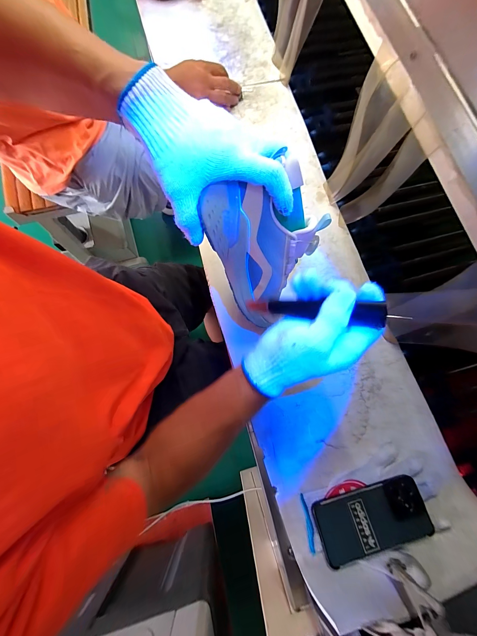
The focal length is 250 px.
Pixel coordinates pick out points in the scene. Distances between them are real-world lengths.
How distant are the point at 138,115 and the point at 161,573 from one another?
1.045 meters

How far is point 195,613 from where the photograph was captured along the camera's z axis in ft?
1.756

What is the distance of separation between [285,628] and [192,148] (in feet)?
2.045

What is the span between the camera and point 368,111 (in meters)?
0.410

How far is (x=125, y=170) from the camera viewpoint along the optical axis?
0.737m

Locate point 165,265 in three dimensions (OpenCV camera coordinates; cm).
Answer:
(-19.5, -14.0, 67.5)

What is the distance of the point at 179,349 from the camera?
58.6 cm

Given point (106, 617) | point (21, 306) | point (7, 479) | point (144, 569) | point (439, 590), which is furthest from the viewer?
point (144, 569)

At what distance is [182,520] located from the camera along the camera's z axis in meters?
0.897

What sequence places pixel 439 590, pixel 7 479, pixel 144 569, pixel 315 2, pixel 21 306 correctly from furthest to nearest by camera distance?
pixel 144 569
pixel 315 2
pixel 439 590
pixel 21 306
pixel 7 479

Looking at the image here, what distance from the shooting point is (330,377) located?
0.445m

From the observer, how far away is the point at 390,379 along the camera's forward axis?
0.448 metres

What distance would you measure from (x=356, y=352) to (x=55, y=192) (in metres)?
0.866

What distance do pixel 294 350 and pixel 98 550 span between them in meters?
0.255

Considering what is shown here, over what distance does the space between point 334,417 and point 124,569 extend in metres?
0.863

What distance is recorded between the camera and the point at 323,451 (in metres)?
0.416

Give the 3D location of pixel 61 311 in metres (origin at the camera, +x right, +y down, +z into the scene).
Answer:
(-0.213, -0.007, 0.305)

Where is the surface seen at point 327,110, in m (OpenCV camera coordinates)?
(0.228, -0.534, 0.651)

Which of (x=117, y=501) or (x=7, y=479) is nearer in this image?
(x=7, y=479)

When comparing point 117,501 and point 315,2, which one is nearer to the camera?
point 117,501

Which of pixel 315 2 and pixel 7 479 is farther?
pixel 315 2

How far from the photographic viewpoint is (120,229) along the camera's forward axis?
43.49 inches

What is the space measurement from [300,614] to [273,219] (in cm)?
55.9
